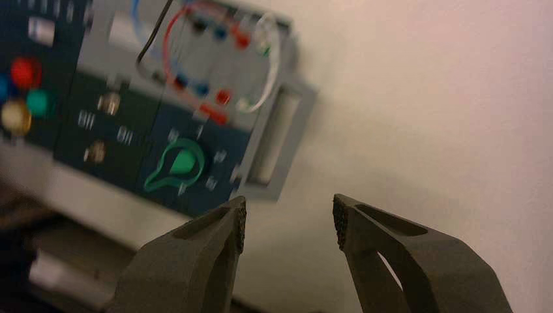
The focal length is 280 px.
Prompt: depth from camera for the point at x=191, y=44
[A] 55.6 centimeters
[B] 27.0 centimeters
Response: B

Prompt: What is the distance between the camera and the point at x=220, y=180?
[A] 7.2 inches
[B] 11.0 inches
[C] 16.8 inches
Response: B

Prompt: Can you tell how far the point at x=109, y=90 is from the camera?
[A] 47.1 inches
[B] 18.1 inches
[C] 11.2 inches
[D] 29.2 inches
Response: C

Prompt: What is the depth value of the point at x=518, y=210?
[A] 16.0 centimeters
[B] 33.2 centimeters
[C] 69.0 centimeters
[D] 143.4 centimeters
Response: B

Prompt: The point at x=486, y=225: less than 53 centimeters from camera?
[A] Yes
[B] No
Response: A

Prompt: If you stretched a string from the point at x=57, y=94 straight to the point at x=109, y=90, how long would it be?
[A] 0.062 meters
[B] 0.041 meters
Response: A

